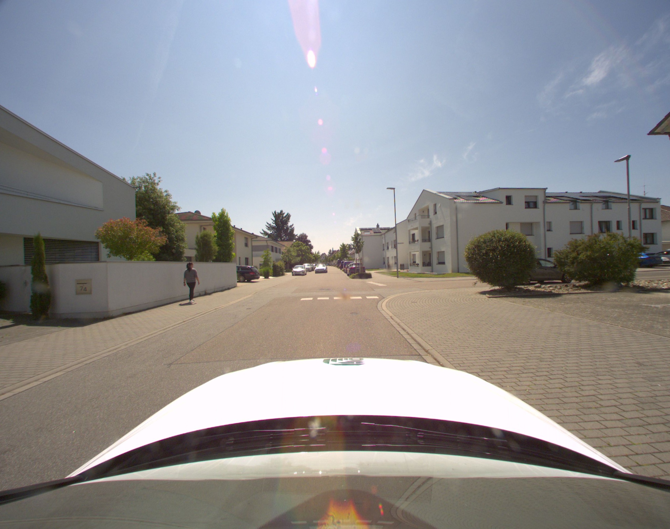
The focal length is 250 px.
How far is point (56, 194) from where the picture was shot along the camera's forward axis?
10.7m

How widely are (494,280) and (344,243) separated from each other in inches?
1562

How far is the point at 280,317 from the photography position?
23.9 ft

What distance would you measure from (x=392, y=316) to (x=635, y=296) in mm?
8351

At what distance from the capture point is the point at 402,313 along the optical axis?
7374 mm

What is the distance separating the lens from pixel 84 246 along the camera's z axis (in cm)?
1171

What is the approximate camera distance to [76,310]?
25.4ft

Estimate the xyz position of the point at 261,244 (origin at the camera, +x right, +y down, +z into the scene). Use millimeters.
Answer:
(-15243, -3495, 48894)

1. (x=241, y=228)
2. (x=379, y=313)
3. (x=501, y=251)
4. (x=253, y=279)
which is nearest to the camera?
(x=379, y=313)

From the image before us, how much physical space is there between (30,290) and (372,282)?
16.7 metres

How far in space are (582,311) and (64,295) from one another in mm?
14759

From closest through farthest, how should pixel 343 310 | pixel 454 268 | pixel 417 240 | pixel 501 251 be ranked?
pixel 343 310
pixel 501 251
pixel 454 268
pixel 417 240

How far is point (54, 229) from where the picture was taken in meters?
10.1

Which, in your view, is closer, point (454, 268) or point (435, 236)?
point (454, 268)

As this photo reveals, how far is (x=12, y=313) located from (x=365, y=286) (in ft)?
46.4

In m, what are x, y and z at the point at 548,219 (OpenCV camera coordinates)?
(22.80, -4.70, 27.33)

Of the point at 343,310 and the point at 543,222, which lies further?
the point at 543,222

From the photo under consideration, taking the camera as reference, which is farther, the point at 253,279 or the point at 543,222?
the point at 543,222

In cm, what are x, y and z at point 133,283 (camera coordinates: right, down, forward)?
(-723, 72, 880)

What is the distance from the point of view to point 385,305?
342 inches

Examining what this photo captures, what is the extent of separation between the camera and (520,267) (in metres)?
9.93

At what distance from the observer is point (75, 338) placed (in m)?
5.78

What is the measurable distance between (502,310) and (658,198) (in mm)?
40342
